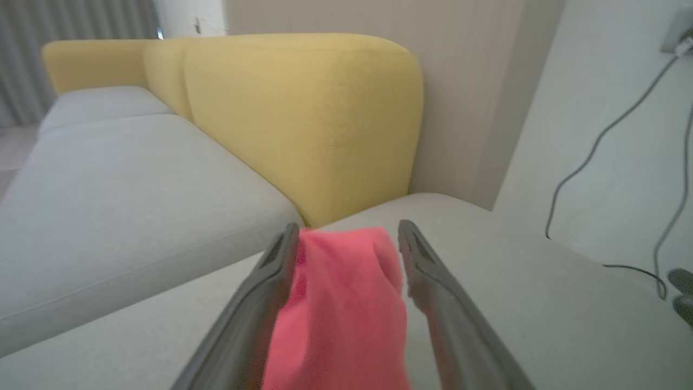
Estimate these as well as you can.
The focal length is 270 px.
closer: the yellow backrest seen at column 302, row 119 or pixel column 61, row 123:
yellow backrest seen at column 302, row 119
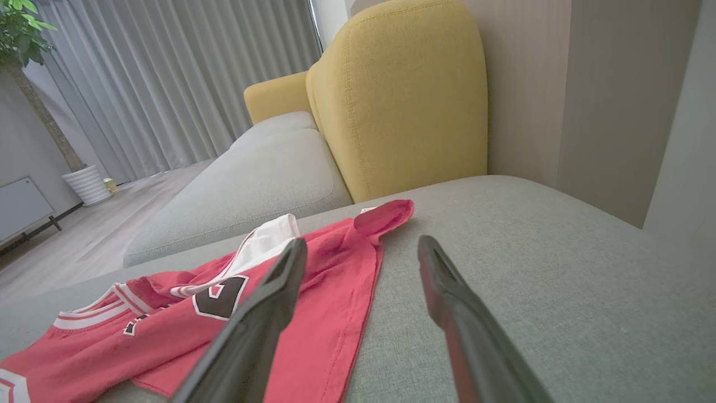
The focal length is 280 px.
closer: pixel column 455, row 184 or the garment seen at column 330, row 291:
garment seen at column 330, row 291
